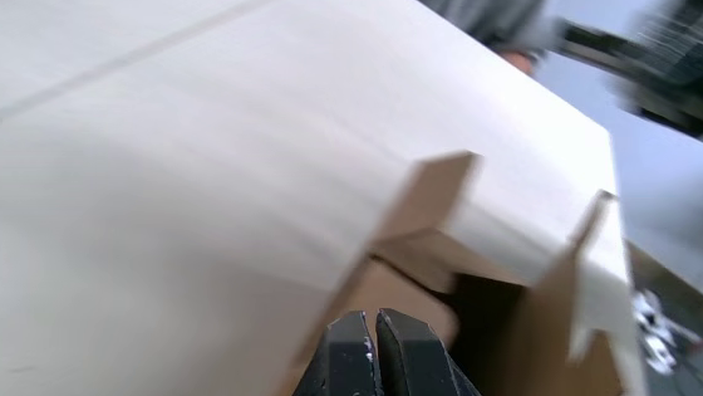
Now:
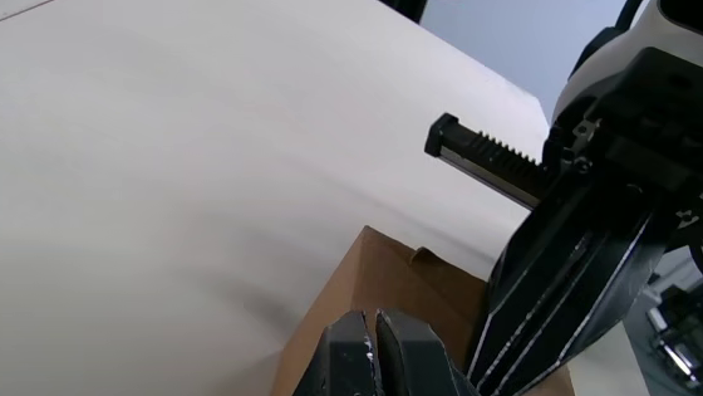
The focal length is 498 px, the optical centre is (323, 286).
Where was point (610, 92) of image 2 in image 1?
moved
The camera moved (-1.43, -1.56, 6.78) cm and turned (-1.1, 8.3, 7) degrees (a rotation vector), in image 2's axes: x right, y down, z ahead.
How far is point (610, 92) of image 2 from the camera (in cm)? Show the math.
Same point in image 1: it moved, so can't triangulate
Depth by eye ≈ 12.3 cm
